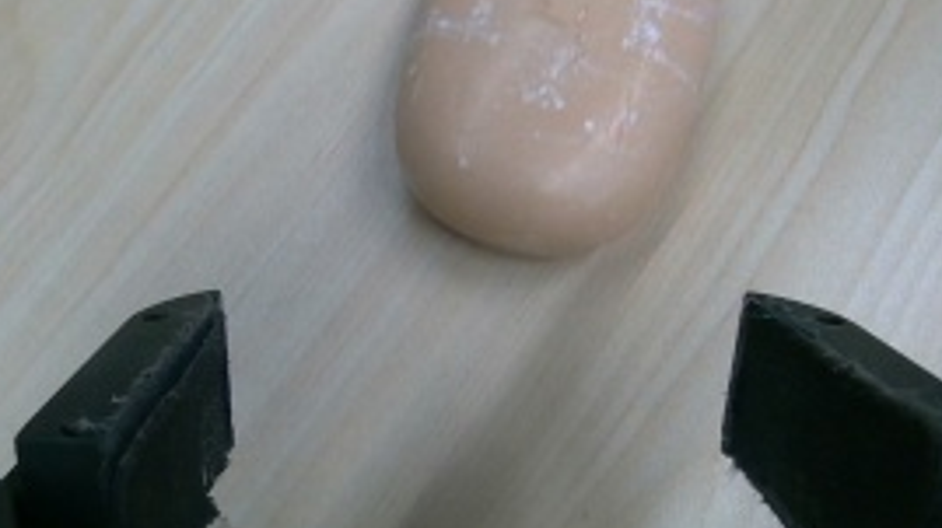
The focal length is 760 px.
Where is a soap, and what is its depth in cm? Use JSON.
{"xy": [565, 57], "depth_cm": 13.9}
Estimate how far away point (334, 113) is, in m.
0.168
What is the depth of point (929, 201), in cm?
15.8
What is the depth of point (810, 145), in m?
0.162
